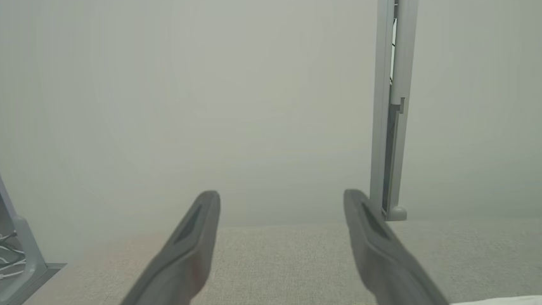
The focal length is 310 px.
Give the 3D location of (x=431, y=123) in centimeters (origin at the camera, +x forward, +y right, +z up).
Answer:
(64.3, 33.9, 6.0)

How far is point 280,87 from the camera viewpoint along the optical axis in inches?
25.35

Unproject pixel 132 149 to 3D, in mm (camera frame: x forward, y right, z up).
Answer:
(722, -315, 5)

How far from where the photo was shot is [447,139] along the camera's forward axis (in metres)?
0.648

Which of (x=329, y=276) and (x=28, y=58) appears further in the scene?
(x=28, y=58)

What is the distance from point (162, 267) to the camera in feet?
0.241

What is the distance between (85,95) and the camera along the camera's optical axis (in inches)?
27.07

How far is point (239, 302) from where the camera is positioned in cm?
31.9

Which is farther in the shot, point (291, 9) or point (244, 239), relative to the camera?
point (291, 9)

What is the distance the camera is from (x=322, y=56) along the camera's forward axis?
61.6cm

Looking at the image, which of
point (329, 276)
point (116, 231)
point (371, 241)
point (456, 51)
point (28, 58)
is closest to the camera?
point (371, 241)

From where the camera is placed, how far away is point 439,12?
1.887 ft

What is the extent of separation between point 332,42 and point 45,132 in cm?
66.7

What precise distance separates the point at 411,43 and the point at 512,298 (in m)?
0.484

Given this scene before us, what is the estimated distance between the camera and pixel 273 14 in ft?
1.969

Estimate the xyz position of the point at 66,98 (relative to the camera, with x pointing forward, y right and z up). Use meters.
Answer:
(0.693, -0.444, 0.117)

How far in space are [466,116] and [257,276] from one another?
54.7cm

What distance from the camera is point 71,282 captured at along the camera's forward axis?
0.389 metres

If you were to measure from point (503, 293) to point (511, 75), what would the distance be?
492mm

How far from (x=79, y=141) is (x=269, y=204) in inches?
18.02

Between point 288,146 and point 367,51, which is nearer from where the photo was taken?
point 367,51

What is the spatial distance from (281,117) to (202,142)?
0.186m

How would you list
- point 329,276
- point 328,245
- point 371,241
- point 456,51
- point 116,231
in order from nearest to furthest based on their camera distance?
point 371,241 < point 329,276 < point 328,245 < point 456,51 < point 116,231
